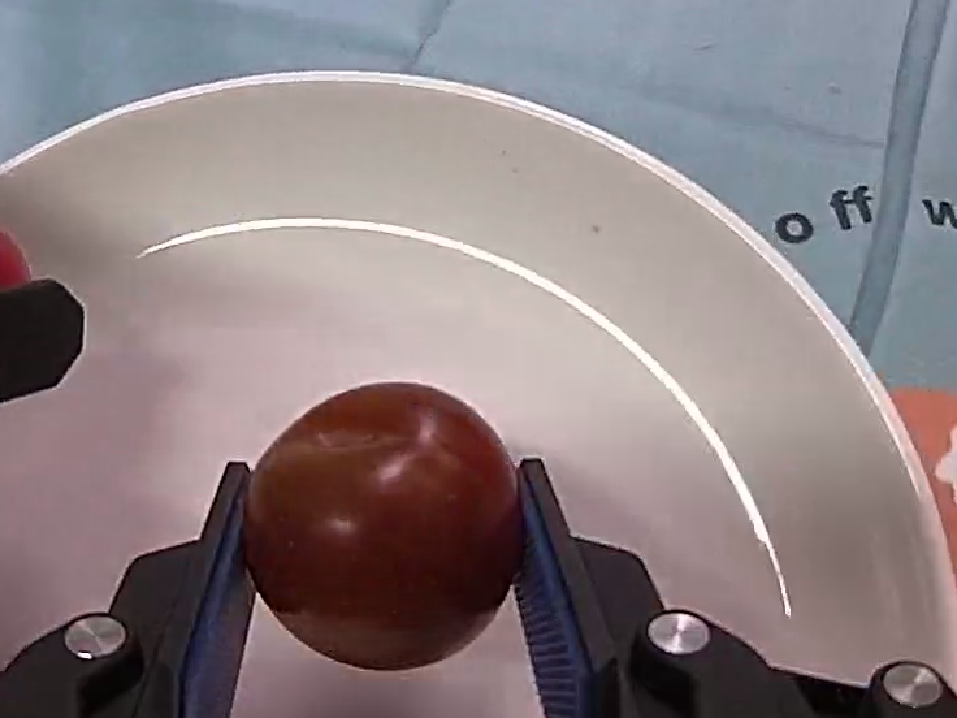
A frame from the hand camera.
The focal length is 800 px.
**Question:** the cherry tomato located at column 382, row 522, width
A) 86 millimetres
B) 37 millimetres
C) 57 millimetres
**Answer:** B) 37 millimetres

